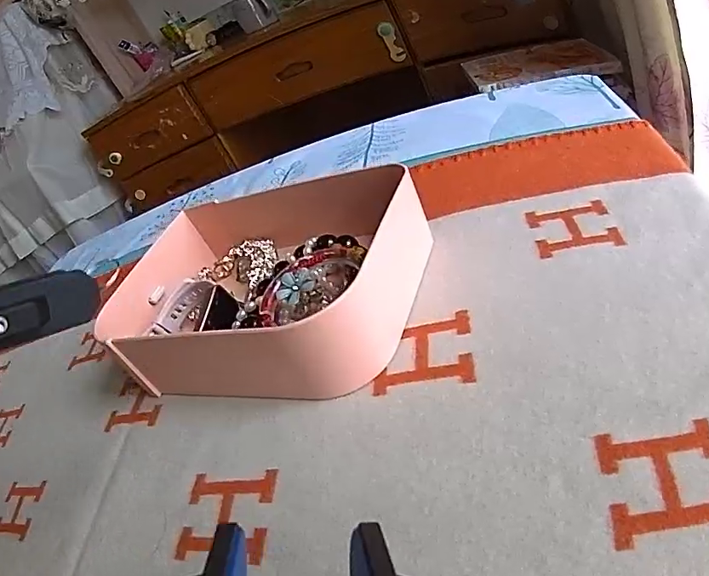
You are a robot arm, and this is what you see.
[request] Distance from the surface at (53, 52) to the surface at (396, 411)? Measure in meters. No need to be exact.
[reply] 1.55
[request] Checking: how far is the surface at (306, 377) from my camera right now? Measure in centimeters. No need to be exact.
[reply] 22
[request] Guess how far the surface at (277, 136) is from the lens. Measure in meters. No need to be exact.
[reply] 1.36
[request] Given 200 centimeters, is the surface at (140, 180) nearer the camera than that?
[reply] Yes.
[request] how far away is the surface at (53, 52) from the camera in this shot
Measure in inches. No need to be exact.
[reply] 49
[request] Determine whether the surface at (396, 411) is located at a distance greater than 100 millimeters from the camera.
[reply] Yes.
